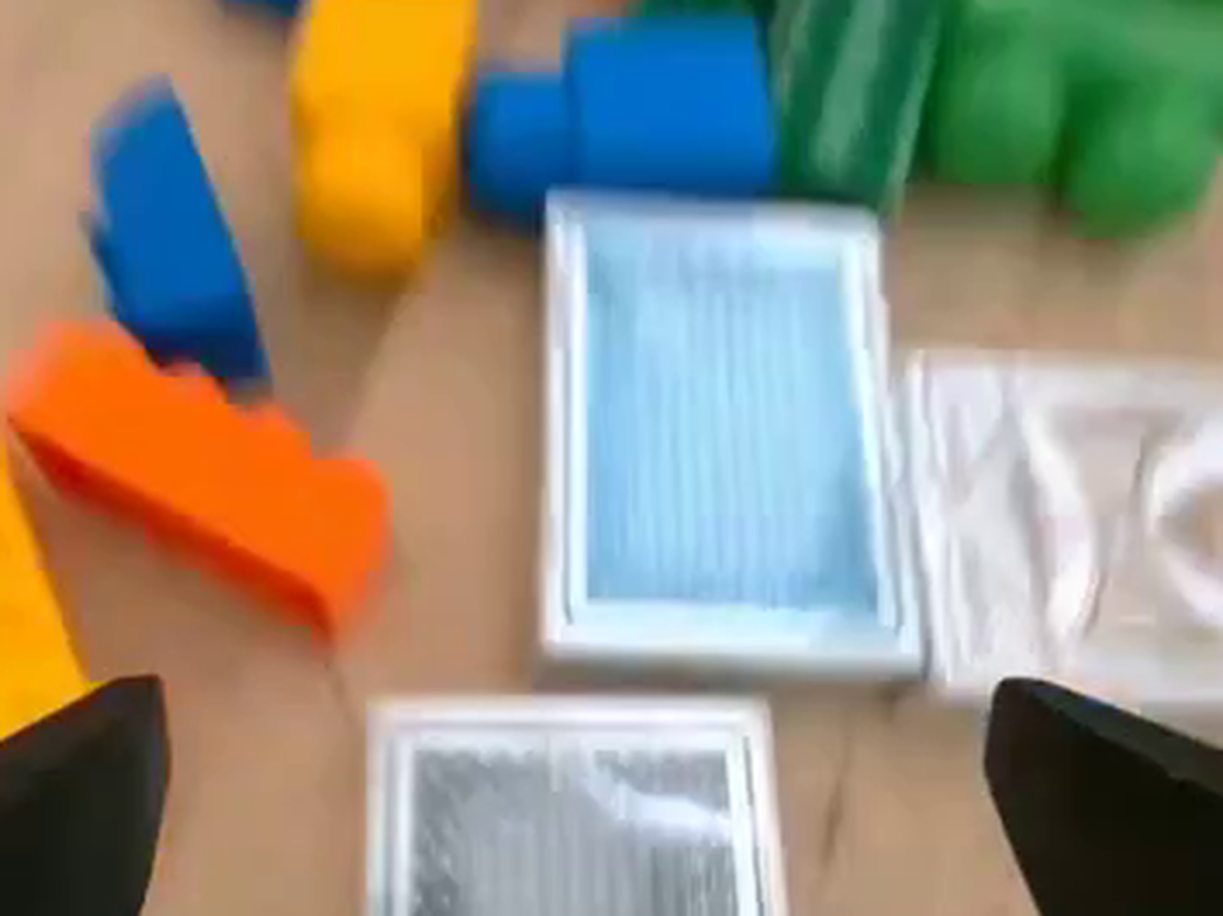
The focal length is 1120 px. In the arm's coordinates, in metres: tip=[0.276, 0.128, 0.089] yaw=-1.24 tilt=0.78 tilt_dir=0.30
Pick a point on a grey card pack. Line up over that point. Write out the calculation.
Grey card pack: at (571, 914)
Spot straight below the gripper: (529, 859)
Error right in the image ≈ 0.007 m
Error up in the image ≈ -0.009 m
Image right, in the arm's axes = (cos(yaw), sin(yaw)) = (cos(-1.24), sin(-1.24)) = (0.325, -0.946)
Image up, in the arm's axes = (-sin(yaw), cos(yaw)) = (0.946, 0.325)
Move = error right · image right + error up · image up = 0.007 · (0.325, -0.946) + (-0.009) · (0.946, 0.325) = (-0.006, -0.010) m
Target = tip + move = (0.276, 0.128) + (-0.006, -0.010) = (0.270, 0.118) m
Length of the move = √((-0.006)² + (-0.010)²) = 0.012 m
Already lined up (within 0.02 m)? 0.012 < 0.02, so yes
